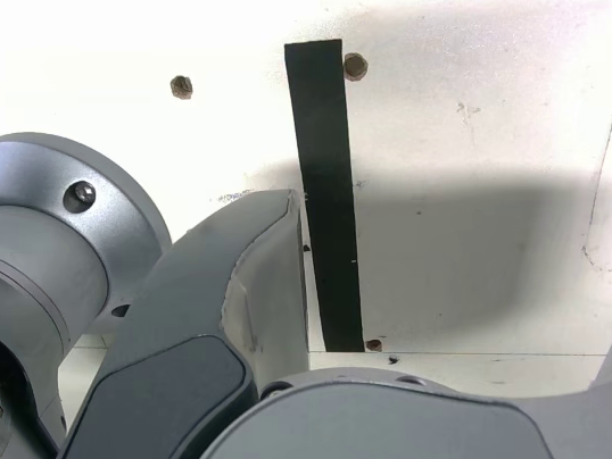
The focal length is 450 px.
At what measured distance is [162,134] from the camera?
177 mm

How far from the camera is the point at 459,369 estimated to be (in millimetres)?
229

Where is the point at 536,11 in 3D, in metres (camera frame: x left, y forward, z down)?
(-0.073, 0.142, -0.069)

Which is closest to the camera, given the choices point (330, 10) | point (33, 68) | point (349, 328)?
point (330, 10)

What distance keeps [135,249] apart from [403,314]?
4.98 inches

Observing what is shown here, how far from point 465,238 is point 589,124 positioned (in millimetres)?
60

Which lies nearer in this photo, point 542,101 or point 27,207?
point 542,101

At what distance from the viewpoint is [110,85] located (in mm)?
168

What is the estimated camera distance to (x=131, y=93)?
0.169 metres

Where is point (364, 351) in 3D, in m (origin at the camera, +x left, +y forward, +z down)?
(-0.030, 0.229, 0.063)

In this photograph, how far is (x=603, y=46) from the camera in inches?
5.71

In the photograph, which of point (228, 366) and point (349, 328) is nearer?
point (228, 366)

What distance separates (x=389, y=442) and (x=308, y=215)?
140 mm

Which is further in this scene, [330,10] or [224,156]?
[224,156]

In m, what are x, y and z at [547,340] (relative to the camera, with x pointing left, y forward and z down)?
(-0.115, 0.212, 0.053)

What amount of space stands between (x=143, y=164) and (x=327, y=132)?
7.8cm

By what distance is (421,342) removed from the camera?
8.71 inches

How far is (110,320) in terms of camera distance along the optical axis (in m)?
0.216

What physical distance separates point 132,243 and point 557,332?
0.198 m

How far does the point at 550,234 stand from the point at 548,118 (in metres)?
0.049

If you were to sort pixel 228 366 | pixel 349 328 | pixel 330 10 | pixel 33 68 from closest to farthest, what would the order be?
1. pixel 228 366
2. pixel 330 10
3. pixel 33 68
4. pixel 349 328

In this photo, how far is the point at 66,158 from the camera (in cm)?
17.5

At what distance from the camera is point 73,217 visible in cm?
17.9
